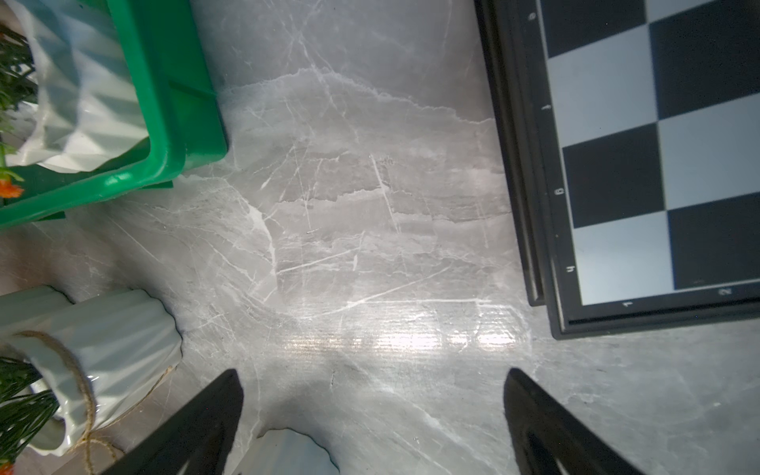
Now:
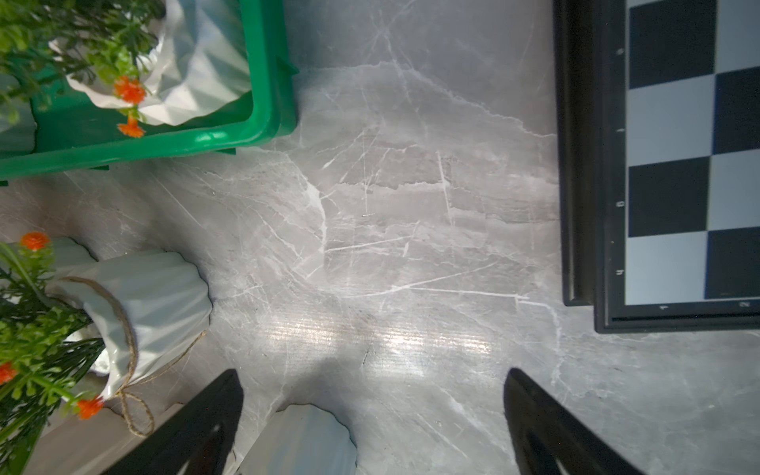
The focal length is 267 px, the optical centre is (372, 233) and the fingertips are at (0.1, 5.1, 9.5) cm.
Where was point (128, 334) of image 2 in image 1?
[80, 383]
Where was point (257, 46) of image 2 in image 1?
[142, 79]
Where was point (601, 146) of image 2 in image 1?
[527, 128]
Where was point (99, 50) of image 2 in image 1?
out of view
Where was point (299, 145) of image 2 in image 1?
[235, 168]
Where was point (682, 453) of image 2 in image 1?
[689, 458]
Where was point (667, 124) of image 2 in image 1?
[599, 93]
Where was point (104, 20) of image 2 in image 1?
out of view
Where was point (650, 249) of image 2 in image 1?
[600, 239]
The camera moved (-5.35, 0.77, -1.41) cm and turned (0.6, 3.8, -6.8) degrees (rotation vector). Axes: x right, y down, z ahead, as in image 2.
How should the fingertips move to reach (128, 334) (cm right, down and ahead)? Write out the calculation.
Same point in image 1: (80, 383)
Lens distortion: small
With the camera's turn undone = (80, 383) rotated by (-0.6, -3.8, 6.8) degrees = (18, 359)
Shift in x = 18 - 128 = -110 px
Pixels from centre = 18 - 372 = -354 px
Depth = (focal length * move right - pixels from centre * move ahead) / shift = (267 * (-5.35) - (-354) * (-1.41)) / (-110) = (-1428.45 - 499.14) / (-110) = -1927.59 / (-110) = 17.5 cm
Right of the camera ≈ -16.1 cm
Down from the camera ≈ 6.2 cm
Offset = (right, down, depth) - fingertips = (-16.1, 6.2, 17.5) - (0.1, 5.1, 9.5) = (-16.2, 1.1, 8.0) cm
Between the fingers? no
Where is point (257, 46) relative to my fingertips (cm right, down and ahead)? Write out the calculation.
Same point in image 1: (142, 79)
Lens distortion: small
With the camera's turn undone = (142, 79) rotated by (-0.6, -3.8, 6.8) degrees = (132, 45)
Shift in x = 132 - 257 = -125 px
Pixels from centre = 132 - 372 = -240 px
Depth = (focal length * move right - pixels from centre * move ahead) / shift = (267 * (-5.35) - (-240) * (-1.41)) / (-125) = (-1428.45 - 338.4) / (-125) = -1766.85 / (-125) = 14.1 cm
Right of the camera ≈ -6.1 cm
Down from the camera ≈ -9.2 cm
Offset = (right, down, depth) - fingertips = (-6.1, -9.2, 14.1) - (0.1, 5.1, 9.5) = (-6.2, -14.3, 4.6) cm
Between the fingers? no
